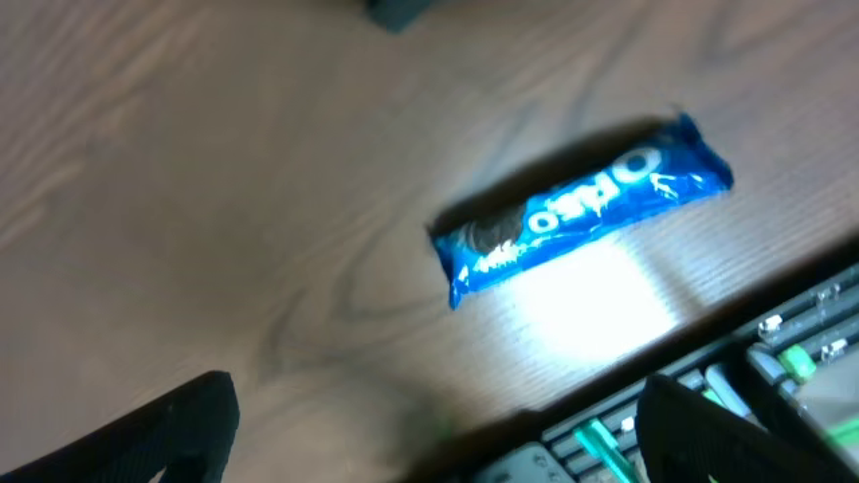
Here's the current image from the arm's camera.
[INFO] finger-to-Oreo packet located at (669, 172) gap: 8.4 inches.
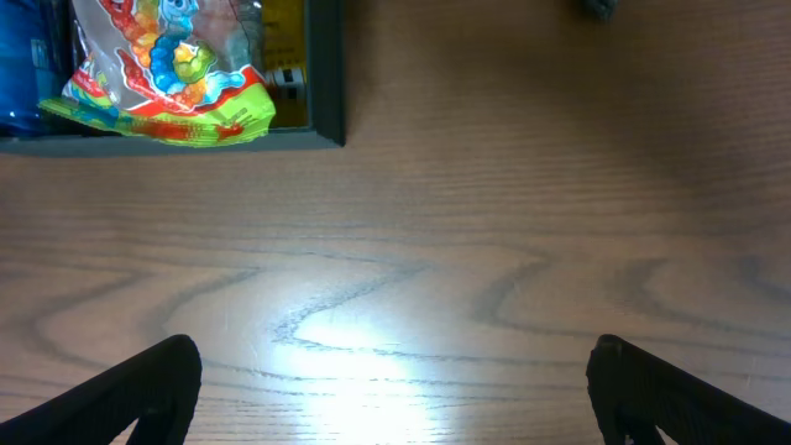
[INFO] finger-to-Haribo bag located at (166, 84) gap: 6.4 inches.
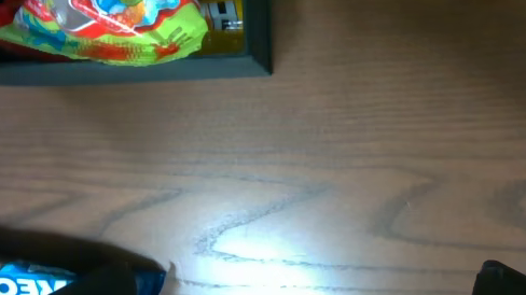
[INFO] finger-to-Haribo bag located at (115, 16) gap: 6.2 inches.
